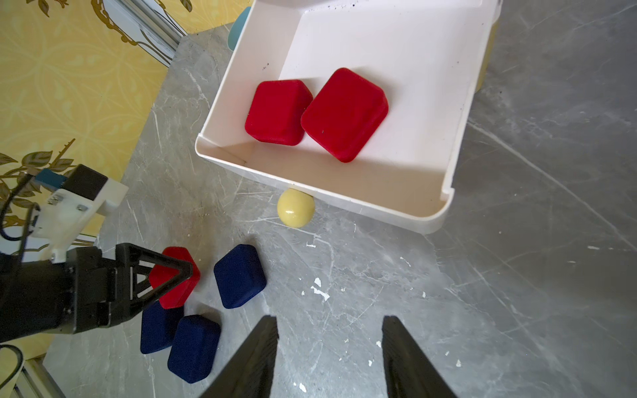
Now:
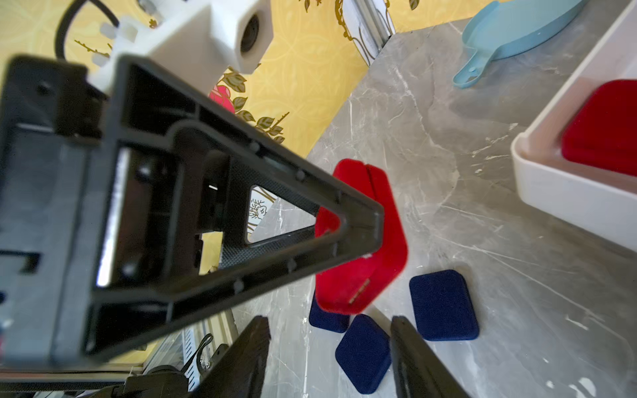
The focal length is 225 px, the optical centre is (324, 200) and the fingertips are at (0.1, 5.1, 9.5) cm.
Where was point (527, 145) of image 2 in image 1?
[209, 141]
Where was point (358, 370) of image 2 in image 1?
[185, 366]
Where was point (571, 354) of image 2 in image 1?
[310, 267]
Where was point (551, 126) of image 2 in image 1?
[227, 121]
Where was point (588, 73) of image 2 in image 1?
[237, 78]
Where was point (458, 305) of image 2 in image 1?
[244, 271]
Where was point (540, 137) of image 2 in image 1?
[219, 131]
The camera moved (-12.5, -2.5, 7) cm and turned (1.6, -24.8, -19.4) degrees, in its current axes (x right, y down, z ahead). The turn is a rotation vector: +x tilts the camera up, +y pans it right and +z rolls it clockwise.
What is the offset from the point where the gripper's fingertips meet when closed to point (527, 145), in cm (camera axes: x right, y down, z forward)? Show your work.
Same point in image 1: (209, 141)
Lens distortion: small
Corrected for the turn = (209, 141) rotated by (-1.6, 24.8, 19.4) degrees = (336, 137)
Shift in x = 336 − 527 = -191 px
Pixels from centre = 336 − 324 = 12 px
Depth = (focal length × move right − pixels from centre × move ahead) / shift = (225 × (-12.5) − 12 × 7) / (-191) = (-2812.5 − 84) / (-191) = -2896.5 / (-191) = 15.2 cm
Right of the camera ≈ 13.7 cm
Down from the camera ≈ -3.4 cm
Offset = (right, down, depth) − fingertips = (13.7, -3.4, 15.2) − (0.1, 5.1, 9.5) = (13.6, -8.5, 5.7) cm
Between the fingers? no
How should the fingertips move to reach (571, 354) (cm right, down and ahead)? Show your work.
Same point in image 1: (310, 267)
Lens distortion: small
Corrected for the turn = (310, 267) rotated by (-1.6, 24.8, 19.4) degrees = (385, 285)
Shift in x = 385 − 571 = -186 px
Pixels from centre = 385 − 324 = 61 px
Depth = (focal length × move right − pixels from centre × move ahead) / shift = (225 × (-12.5) − 61 × 7) / (-186) = (-2812.5 − 427) / (-186) = -3239.5 / (-186) = 17.4 cm
Right of the camera ≈ 19.1 cm
Down from the camera ≈ 11.2 cm
Offset = (right, down, depth) − fingertips = (19.1, 11.2, 17.4) − (0.1, 5.1, 9.5) = (19.0, 6.1, 7.9) cm
Between the fingers? no
